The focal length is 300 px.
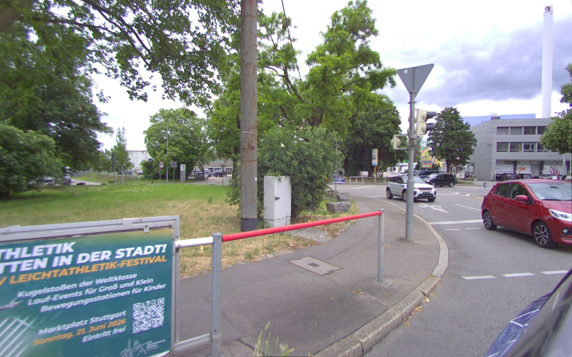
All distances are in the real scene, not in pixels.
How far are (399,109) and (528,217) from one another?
1732 inches

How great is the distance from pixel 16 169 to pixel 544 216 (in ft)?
70.0

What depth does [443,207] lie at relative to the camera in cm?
1460

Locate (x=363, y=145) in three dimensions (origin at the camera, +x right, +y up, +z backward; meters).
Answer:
(13.18, 4.60, -47.86)

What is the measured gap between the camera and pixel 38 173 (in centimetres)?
1612

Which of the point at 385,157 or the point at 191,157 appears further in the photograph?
the point at 191,157

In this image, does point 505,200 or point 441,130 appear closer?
point 505,200

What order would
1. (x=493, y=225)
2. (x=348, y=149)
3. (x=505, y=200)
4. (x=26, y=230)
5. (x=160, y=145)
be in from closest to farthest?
1. (x=26, y=230)
2. (x=505, y=200)
3. (x=493, y=225)
4. (x=348, y=149)
5. (x=160, y=145)

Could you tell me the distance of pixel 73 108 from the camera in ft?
79.9

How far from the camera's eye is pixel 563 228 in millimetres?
5998

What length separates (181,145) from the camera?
5262 centimetres

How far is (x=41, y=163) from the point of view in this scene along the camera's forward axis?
53.3 feet

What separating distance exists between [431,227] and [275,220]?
513 cm

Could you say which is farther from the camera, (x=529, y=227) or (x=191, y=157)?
(x=191, y=157)

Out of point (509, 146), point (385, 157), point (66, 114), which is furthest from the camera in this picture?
point (509, 146)

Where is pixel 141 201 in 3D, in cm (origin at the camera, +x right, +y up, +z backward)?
(-689, -122, -1443)

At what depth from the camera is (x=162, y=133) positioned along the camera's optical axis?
52.5 metres

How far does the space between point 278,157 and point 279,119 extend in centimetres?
1515

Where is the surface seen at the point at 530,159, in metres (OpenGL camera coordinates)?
(52.09, 3.28, -62.02)

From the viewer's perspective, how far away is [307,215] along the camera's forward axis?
9264 millimetres

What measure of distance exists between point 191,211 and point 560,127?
33.5 meters

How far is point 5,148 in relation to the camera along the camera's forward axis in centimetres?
1565

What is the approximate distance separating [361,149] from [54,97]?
40561 millimetres
